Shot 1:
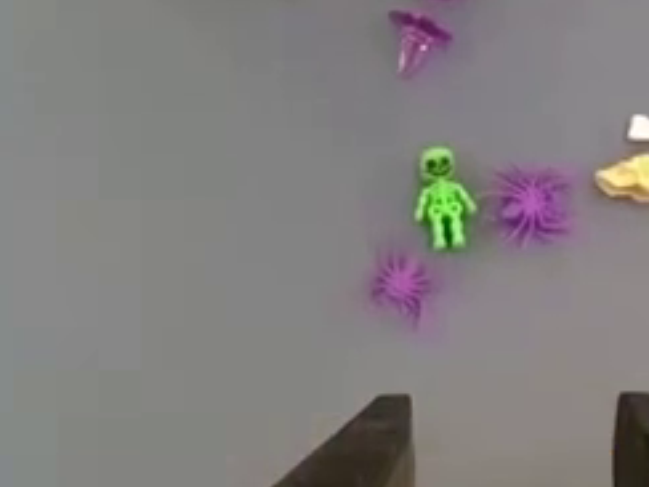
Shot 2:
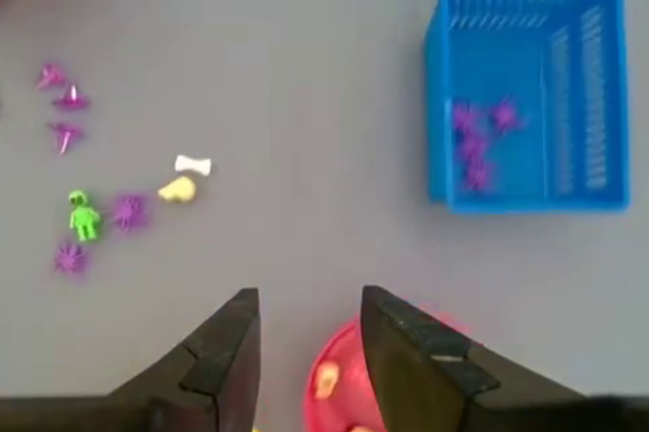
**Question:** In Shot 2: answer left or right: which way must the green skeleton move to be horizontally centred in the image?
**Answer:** Right

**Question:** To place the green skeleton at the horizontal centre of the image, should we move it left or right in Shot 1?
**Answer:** Left

